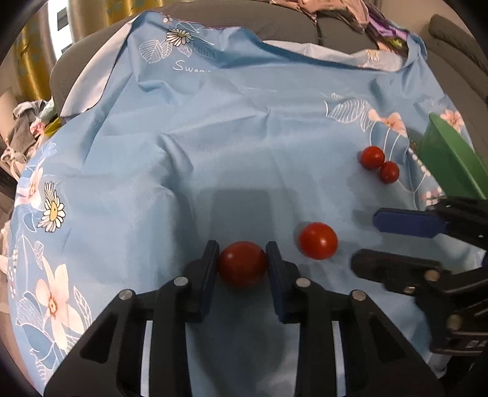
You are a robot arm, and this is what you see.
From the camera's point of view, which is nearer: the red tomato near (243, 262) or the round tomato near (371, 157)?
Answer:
The red tomato.
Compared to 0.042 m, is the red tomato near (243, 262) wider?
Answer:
No.
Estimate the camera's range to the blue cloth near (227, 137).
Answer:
18.0 cm.
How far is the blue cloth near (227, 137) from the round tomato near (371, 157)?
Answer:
16.0 cm.
